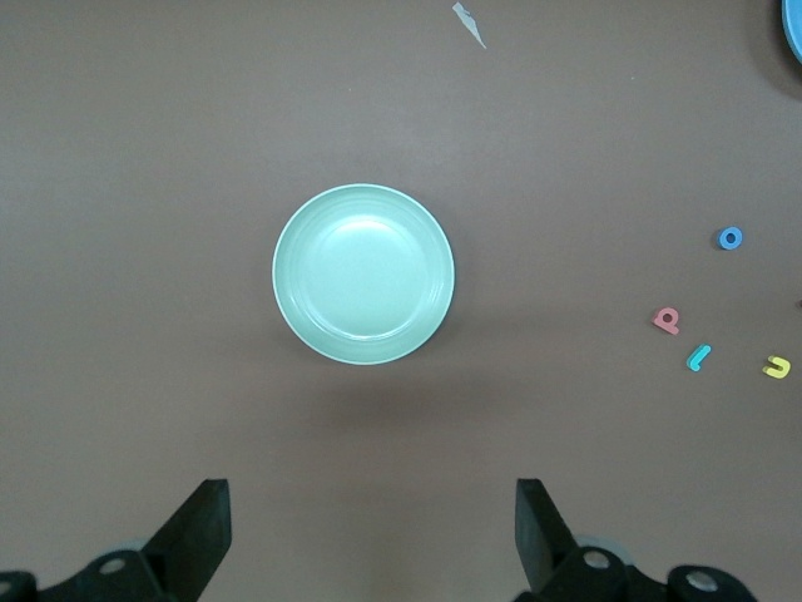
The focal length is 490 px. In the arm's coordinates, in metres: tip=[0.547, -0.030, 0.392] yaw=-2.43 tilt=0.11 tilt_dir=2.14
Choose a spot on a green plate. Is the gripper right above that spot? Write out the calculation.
Green plate: at (364, 262)
Going straight down, the gripper lands at: (401, 292)
Error right in the picture ≈ -0.041 m
Error up in the picture ≈ 0.035 m
Picture right, in the arm's axes = (cos(yaw), sin(yaw)) = (cos(-2.43), sin(-2.43)) = (-0.757, -0.653)
Picture up, in the arm's axes = (-sin(yaw), cos(yaw)) = (0.653, -0.757)
Move = error right * picture right + error up * picture up = -0.041 * (-0.757, -0.653) + 0.035 * (0.653, -0.757) = (0.054, 0.000) m
Target = tip + move = (0.547, -0.030) + (0.054, 0.000) = (0.601, -0.030) m
Distance to move = sqrt(0.054^2 + 0.000^2) = 0.054 m
Lined up (within 0.02 m)? 0.054 >= 0.02, so no
